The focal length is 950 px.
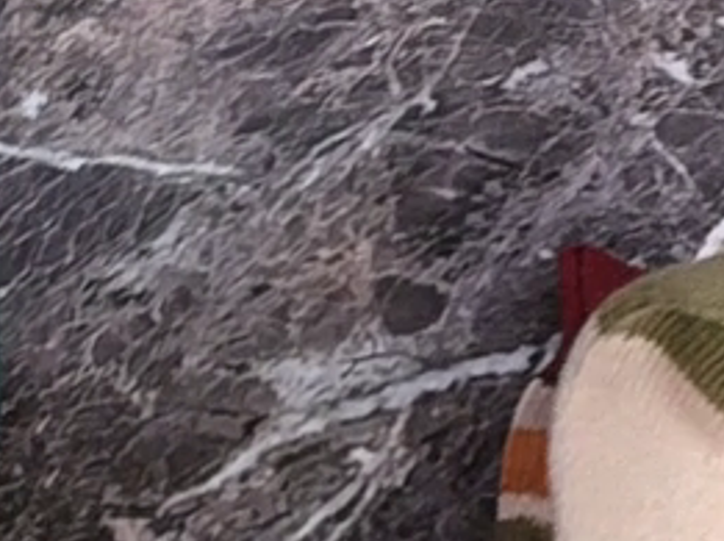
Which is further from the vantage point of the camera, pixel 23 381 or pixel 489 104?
pixel 489 104

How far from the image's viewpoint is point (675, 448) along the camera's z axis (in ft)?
0.521

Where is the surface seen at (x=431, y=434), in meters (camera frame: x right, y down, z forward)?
(0.016, 0.037, 0.215)

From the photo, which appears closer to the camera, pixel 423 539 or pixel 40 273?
pixel 423 539

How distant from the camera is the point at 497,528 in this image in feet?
0.668

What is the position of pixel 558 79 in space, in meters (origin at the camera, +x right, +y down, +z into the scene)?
(0.056, -0.055, 0.264)

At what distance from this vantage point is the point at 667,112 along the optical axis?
10.32 inches

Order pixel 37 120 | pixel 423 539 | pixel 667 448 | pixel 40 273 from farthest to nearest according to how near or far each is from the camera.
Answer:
pixel 37 120, pixel 40 273, pixel 423 539, pixel 667 448

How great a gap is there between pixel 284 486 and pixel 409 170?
0.089m

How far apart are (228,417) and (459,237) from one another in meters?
0.073

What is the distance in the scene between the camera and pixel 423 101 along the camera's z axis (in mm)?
257

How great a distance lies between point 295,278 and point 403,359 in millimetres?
33

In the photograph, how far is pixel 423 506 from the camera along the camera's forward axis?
0.681 ft

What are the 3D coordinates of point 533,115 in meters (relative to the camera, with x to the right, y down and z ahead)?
(0.047, -0.043, 0.258)

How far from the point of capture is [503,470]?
0.684 ft

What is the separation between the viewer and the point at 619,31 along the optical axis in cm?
27.4

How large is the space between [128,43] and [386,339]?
115 mm

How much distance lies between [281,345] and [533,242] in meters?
0.069

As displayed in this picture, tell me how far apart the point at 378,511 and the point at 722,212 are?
12.5cm

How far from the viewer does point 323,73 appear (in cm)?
26.0

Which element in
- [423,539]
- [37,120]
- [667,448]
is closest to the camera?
[667,448]

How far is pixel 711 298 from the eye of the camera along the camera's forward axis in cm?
13.8

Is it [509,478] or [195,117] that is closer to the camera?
[509,478]
